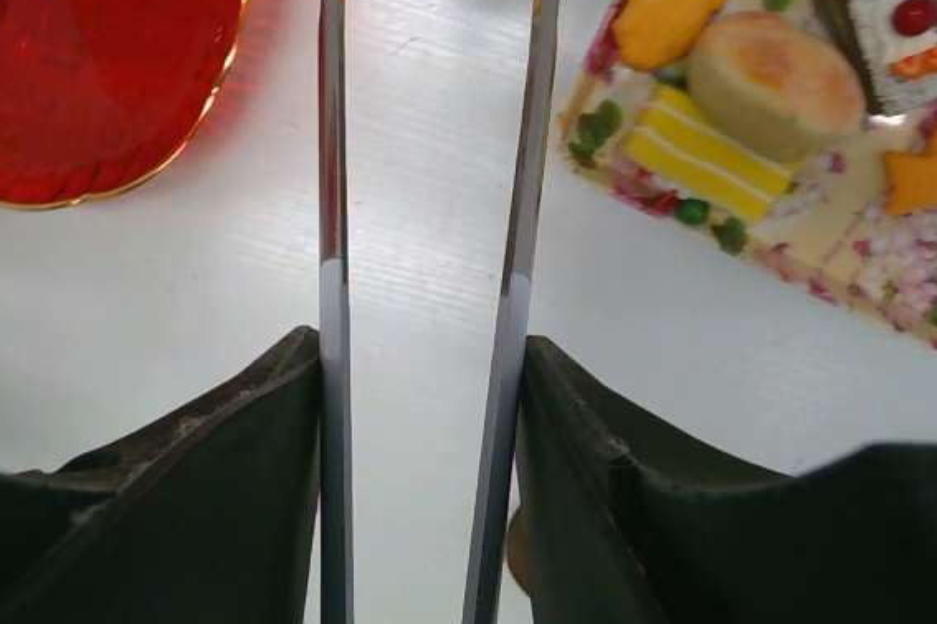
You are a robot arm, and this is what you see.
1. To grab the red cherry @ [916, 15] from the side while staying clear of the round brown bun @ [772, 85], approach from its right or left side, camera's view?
right
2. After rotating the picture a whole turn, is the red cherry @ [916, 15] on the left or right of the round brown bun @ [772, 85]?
right
